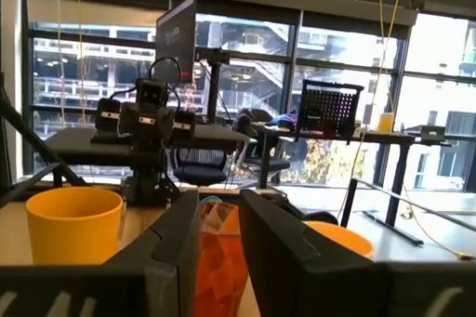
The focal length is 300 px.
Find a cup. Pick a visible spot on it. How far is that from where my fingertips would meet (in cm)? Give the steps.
Where the fingertips would meet: pixel (224, 201), depth ≈ 10.9 cm
Cup: pixel (70, 222), depth ≈ 24.3 cm
Ahead = object depth − fingertip depth = 24.3 − 10.9 = 13.4 cm
Right of the fingertips ≈ -11.2 cm
Down from the fingertips ≈ 4.1 cm
Total distance = √(ahead² + right² + down²) = √(13.4² + (-11.2)² + 4.1²) = 17.9 cm
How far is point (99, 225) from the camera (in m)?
0.256
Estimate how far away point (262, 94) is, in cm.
405.8
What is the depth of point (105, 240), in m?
0.268
